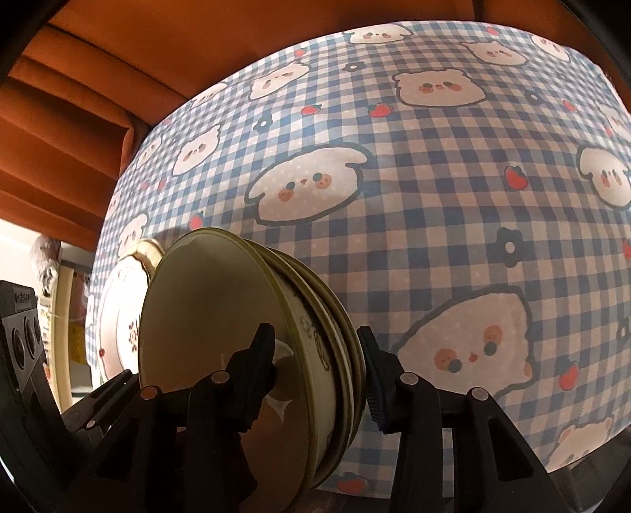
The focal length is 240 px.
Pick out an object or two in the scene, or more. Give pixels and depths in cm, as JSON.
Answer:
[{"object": "blue checked tablecloth", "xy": [434, 197], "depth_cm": 16.1}, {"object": "plates", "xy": [123, 307], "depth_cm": 24.2}]

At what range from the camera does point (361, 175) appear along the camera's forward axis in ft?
0.62

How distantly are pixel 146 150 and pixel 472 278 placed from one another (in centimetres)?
62.7

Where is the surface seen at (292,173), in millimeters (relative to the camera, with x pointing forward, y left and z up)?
(216, 20, 92)

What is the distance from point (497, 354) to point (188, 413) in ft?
0.57

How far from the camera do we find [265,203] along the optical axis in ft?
0.72

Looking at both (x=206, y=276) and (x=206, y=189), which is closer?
(x=206, y=276)

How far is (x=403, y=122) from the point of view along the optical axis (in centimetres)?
18.5

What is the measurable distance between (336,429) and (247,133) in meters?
0.31

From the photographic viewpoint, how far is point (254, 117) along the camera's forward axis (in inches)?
10.48

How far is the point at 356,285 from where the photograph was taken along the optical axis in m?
0.17

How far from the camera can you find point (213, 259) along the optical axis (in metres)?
0.11

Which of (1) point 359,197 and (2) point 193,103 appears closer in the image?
(1) point 359,197

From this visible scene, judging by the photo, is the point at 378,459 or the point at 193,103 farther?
the point at 193,103

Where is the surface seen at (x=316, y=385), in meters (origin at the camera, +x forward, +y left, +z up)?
(0.068, -0.001, -0.035)

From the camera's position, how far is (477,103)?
15.8cm

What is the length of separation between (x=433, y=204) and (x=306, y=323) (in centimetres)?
13.9

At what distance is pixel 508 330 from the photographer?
0.12m
